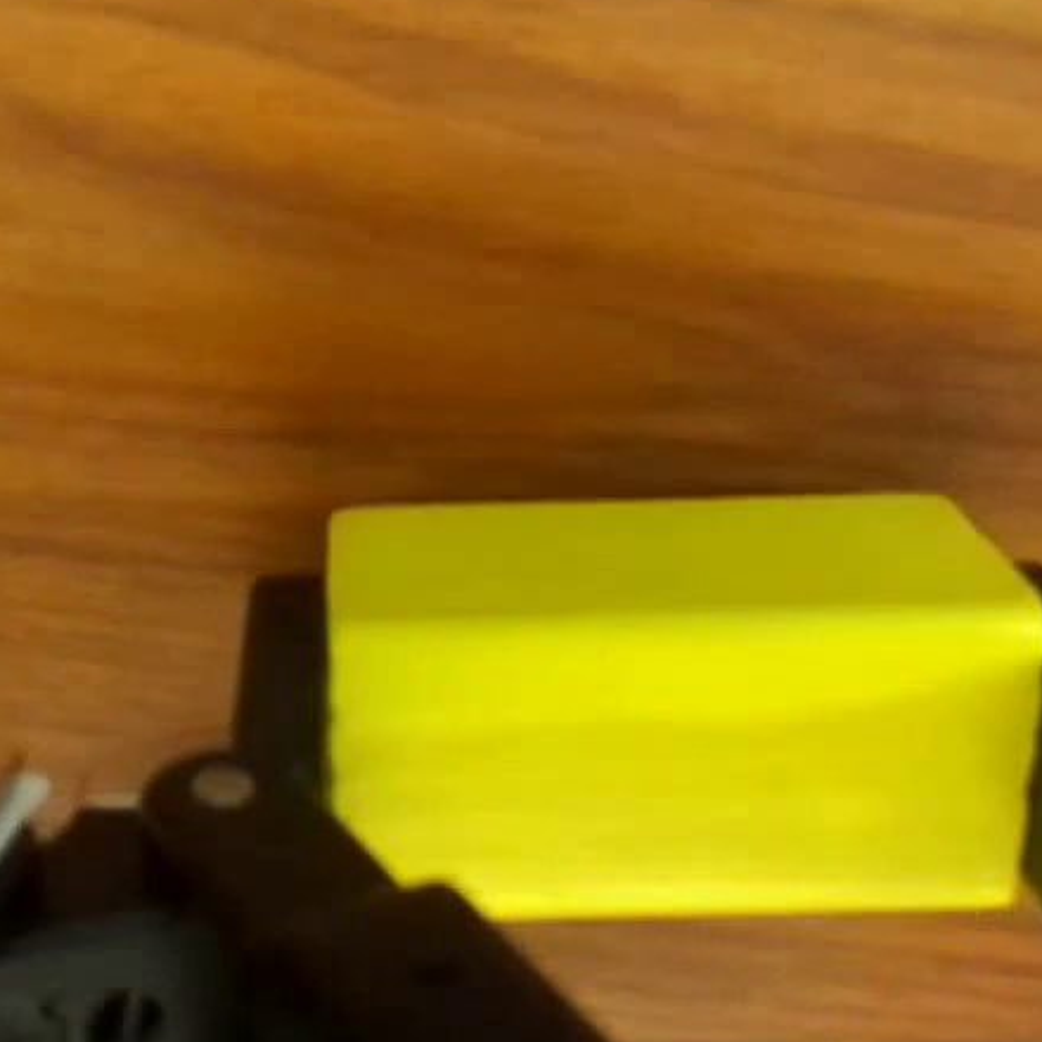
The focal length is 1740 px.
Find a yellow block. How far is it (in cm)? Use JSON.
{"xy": [690, 763], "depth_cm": 14.8}
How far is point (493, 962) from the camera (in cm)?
9.5
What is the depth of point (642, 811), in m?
0.15
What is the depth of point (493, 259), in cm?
16.7
